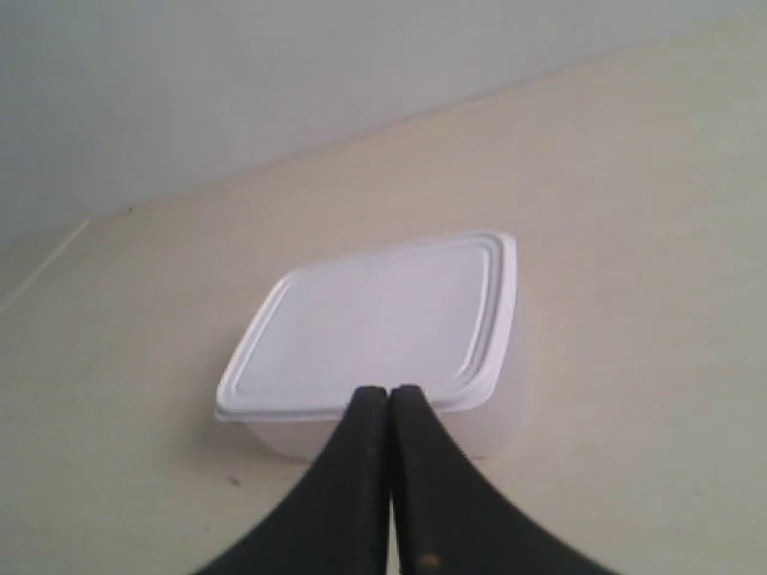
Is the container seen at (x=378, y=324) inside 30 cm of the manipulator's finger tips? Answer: yep
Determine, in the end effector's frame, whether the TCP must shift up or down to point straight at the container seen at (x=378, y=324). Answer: down
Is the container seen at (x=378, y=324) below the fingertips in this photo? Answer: nope
